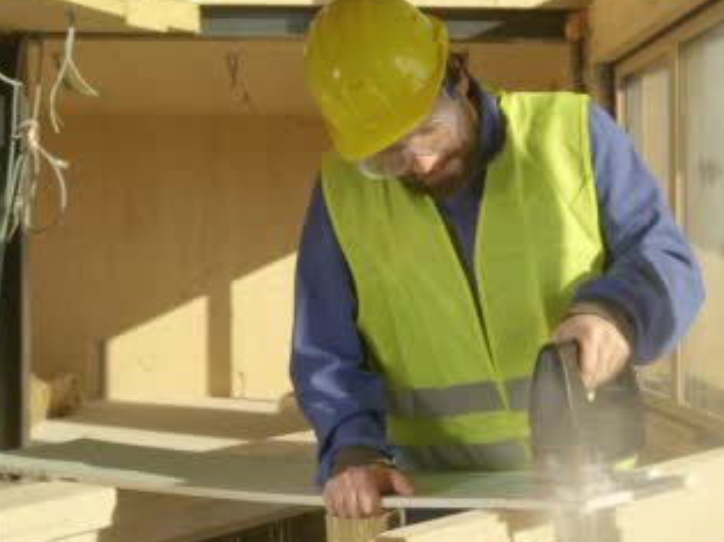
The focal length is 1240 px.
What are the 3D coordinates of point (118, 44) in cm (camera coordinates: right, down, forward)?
(-136, -127, 703)

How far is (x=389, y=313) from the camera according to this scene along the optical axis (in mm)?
2440

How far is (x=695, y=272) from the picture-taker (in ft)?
6.99

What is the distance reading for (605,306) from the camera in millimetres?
1929

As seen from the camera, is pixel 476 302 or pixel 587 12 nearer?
pixel 476 302

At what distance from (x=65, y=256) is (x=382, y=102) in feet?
29.4

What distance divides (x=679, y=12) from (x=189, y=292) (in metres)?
6.21

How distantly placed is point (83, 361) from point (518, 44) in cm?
532

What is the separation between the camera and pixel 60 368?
35.2 feet

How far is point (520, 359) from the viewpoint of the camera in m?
2.34

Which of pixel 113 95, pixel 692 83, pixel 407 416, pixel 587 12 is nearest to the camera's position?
pixel 407 416

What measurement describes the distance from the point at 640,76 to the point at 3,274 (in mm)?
3594

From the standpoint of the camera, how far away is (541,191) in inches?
90.2

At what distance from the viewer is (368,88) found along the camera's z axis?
85.7 inches

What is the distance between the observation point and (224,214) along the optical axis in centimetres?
1062

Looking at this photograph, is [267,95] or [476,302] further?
[267,95]

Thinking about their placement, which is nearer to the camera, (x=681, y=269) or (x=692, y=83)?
(x=681, y=269)

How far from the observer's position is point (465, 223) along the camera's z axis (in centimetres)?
237

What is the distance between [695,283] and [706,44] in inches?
140

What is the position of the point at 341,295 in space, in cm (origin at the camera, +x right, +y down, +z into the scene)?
(-4, 5, 245)

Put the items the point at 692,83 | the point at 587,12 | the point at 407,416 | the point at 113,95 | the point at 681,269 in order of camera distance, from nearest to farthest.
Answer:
1. the point at 681,269
2. the point at 407,416
3. the point at 692,83
4. the point at 587,12
5. the point at 113,95

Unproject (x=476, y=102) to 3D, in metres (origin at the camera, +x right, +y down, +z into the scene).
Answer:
(0.22, -0.33, 2.37)

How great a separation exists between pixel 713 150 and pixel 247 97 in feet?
16.3
